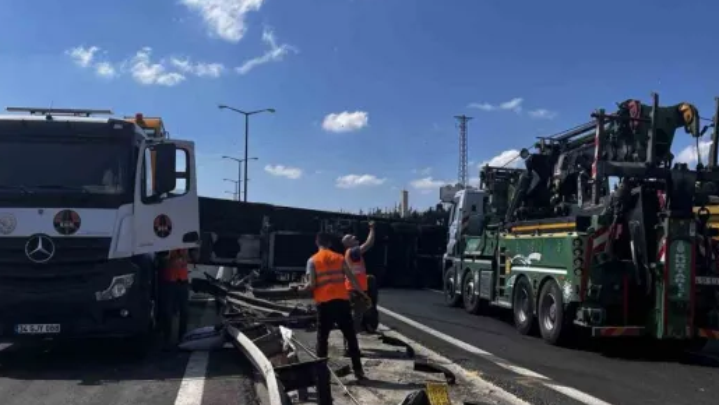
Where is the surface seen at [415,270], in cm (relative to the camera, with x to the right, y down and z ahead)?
(189, 229, 2533)

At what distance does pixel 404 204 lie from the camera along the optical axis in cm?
3245

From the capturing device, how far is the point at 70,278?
8.71 metres

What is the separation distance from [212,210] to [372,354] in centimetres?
1327

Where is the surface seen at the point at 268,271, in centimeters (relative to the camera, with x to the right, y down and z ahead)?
(-271, 207, 2248)

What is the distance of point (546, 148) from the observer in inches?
603

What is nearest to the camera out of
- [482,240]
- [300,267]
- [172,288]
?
[172,288]

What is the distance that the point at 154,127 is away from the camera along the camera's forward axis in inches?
442

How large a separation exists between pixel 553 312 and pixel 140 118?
6.88 m

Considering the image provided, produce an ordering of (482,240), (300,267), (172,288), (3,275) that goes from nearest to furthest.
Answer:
(3,275) → (172,288) → (482,240) → (300,267)

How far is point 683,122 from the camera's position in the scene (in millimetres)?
11654

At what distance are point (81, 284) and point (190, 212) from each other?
2.48 metres

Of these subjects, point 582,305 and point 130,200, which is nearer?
point 130,200

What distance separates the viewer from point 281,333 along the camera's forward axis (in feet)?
31.2

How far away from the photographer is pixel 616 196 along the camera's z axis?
36.5ft

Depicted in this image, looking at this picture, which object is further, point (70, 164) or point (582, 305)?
point (582, 305)

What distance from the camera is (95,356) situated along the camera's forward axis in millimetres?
9775

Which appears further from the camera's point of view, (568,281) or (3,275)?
(568,281)

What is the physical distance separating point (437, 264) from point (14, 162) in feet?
59.7

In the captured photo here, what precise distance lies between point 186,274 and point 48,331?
131 inches

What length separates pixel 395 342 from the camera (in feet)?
35.5

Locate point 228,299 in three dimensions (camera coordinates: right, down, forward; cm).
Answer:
(-288, 213, 1651)

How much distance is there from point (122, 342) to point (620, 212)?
7.47m
